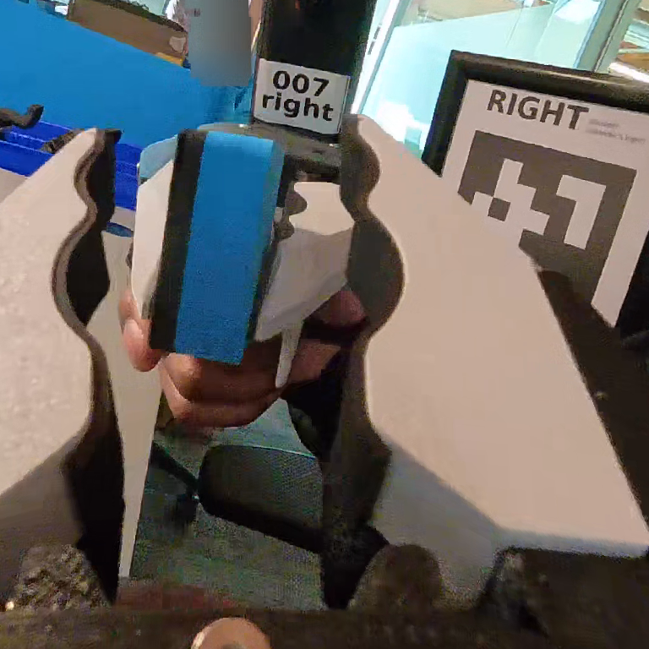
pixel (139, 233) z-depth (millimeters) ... 180
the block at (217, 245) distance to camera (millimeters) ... 146
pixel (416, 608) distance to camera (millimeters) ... 63
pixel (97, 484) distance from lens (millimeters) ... 75
